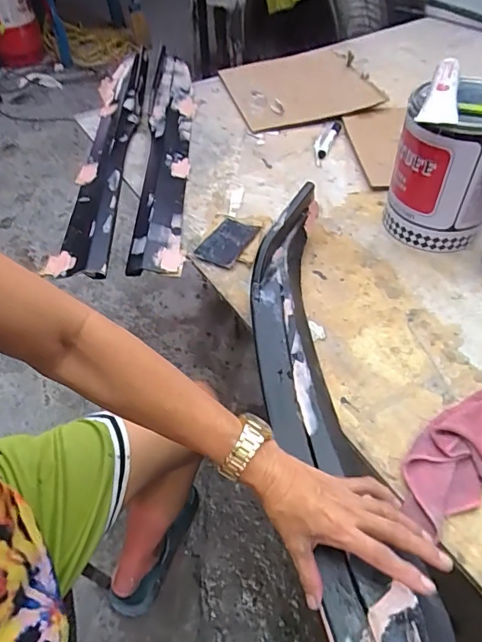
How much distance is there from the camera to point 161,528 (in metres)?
0.769

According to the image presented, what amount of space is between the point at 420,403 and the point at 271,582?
1.899ft

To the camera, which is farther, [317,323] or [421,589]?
[317,323]

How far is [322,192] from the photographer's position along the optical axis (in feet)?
2.982

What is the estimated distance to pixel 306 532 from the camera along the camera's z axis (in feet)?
1.412

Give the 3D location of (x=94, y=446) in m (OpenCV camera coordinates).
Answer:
(-0.184, 0.158, 0.584)

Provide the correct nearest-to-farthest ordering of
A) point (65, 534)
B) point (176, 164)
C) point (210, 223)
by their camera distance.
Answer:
point (65, 534)
point (210, 223)
point (176, 164)

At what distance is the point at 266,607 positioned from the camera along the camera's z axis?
2.982 ft

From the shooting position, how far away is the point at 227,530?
1008 mm

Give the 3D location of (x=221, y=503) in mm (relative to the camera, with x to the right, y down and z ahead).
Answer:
(-44, 411, 1046)

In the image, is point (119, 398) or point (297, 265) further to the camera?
point (297, 265)

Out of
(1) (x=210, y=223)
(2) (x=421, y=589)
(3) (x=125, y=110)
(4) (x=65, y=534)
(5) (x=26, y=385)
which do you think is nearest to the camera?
(2) (x=421, y=589)

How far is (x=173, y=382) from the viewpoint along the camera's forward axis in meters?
0.425

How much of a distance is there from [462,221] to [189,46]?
7.777 feet

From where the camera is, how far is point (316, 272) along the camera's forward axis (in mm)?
741

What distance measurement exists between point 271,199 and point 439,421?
1.723ft

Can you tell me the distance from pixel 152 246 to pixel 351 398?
1.340 ft

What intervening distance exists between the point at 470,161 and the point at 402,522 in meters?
0.480

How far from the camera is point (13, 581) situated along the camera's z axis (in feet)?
1.291

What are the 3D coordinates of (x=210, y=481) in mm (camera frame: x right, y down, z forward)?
(-71, 370, 1075)

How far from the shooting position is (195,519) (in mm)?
1027

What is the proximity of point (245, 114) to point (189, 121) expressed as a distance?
13.2 centimetres
